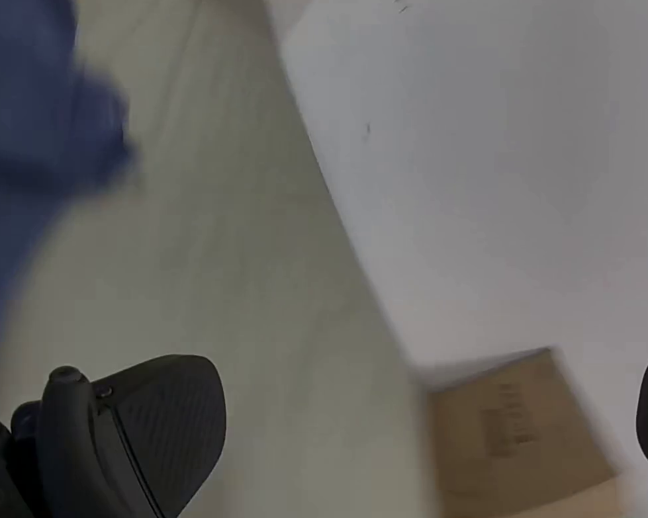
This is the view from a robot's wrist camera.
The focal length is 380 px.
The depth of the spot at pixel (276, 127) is 83.0 centimetres.
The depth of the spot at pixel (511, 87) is 89.3 centimetres.
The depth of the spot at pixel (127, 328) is 34.6 centimetres.
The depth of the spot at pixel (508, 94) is 90.3 centimetres.
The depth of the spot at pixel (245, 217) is 61.6 centimetres.
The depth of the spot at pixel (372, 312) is 110.2 centimetres.
